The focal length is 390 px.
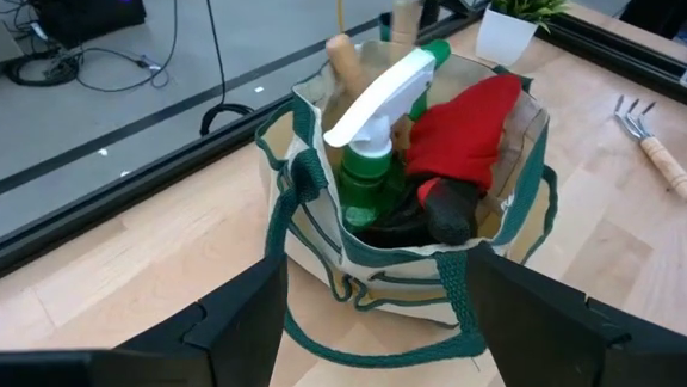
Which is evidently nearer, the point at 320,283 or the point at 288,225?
the point at 288,225

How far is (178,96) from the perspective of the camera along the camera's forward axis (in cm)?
175.7

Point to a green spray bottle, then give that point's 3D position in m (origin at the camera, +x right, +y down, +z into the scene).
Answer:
(373, 120), at (0.017, -0.042, 0.221)

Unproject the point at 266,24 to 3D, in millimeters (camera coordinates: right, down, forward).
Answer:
(-449, -984, 2244)

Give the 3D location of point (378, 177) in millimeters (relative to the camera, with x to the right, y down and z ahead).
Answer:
(23, -10, 250)

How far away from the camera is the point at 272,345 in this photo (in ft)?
0.294

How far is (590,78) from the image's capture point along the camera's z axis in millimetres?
534

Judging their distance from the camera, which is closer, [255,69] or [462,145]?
[462,145]

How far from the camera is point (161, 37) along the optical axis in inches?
81.10

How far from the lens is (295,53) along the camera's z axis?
2.073 meters

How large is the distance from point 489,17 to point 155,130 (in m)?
1.473

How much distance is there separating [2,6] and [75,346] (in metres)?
2.342

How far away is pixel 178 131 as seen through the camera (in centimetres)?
160.7

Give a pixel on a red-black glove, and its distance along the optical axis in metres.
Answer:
(466, 145), 0.232 metres

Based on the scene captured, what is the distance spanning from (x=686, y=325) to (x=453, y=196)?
26.4cm

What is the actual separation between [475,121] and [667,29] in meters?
0.810

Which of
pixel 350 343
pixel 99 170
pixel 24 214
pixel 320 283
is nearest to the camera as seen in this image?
pixel 350 343

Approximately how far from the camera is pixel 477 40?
1.729 feet

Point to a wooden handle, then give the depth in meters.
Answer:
(345, 59), 0.243 meters

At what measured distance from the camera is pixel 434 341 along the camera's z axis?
28.3cm
